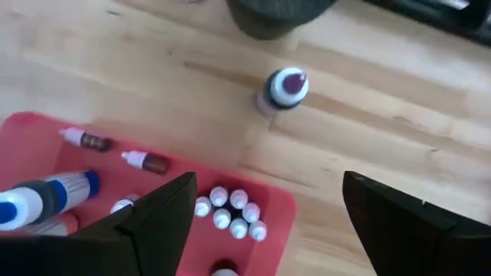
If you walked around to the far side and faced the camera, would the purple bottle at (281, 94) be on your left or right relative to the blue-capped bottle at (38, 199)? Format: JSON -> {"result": "left"}
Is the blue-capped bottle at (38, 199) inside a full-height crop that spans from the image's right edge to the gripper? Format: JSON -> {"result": "no"}
